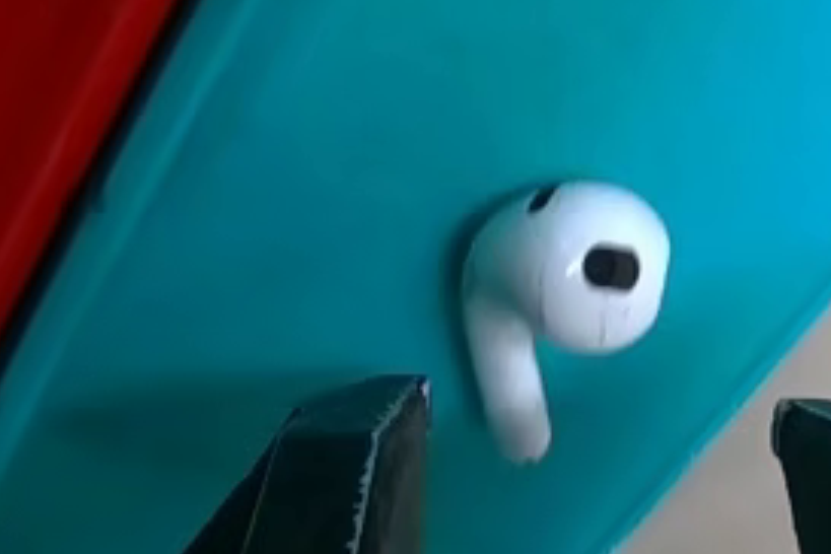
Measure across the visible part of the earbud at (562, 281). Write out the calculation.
Physical size ≈ 2.2 cm
Edge pixels: (479, 381), (633, 197)
Apparent size = √((633 − 479)² + (381 − 197)²) = 240 px
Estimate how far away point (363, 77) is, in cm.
9.5
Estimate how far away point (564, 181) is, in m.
0.11
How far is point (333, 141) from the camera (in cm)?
9.6
